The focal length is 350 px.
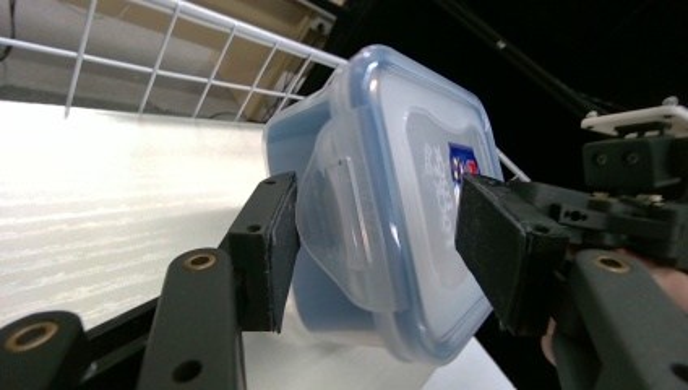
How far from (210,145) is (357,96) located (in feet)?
0.321

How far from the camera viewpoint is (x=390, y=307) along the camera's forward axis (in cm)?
10.4

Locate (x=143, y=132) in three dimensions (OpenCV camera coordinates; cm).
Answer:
(-8.6, -2.7, 15.0)

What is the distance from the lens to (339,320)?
0.419ft

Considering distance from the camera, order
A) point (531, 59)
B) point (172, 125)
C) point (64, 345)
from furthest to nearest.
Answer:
point (531, 59)
point (172, 125)
point (64, 345)

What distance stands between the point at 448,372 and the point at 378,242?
435mm

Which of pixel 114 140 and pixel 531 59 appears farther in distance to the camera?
pixel 531 59

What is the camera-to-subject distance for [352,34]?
1.334 metres

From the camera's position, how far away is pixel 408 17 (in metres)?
1.241

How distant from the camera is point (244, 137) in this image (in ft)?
0.631

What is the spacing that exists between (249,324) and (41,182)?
0.087m

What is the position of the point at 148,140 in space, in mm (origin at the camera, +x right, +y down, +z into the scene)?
(-83, -23, 148)

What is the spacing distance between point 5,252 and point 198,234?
0.053 meters

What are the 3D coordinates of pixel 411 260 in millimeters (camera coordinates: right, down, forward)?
(20, 20, 105)

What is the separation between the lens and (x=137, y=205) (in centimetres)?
12.5

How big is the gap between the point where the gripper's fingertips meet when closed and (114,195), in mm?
90

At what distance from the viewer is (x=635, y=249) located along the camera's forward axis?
16.7 centimetres

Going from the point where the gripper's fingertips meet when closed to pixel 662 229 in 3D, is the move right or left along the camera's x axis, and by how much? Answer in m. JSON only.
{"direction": "right", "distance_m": 0.127}

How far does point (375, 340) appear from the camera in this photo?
0.124 m

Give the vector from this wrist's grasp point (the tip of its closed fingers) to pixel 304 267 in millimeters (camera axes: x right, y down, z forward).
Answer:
(-24, 19, 17)

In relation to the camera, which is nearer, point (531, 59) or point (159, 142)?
point (159, 142)

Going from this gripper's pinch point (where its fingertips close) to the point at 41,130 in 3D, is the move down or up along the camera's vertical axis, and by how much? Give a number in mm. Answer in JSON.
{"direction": "up", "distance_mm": 30}

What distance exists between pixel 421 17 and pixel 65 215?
131.8 centimetres

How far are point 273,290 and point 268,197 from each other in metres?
0.026

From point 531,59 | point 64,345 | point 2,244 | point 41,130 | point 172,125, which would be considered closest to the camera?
point 64,345

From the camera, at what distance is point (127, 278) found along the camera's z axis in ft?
0.350

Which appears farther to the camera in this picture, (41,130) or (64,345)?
(41,130)
